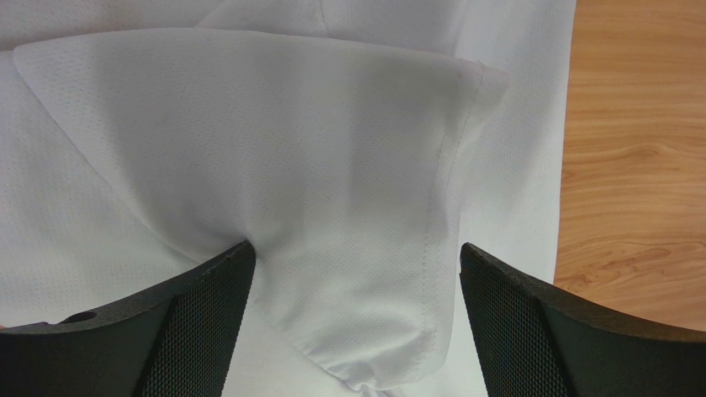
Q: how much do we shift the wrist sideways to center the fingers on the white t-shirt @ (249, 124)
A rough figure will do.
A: Looks like 4 cm to the left.
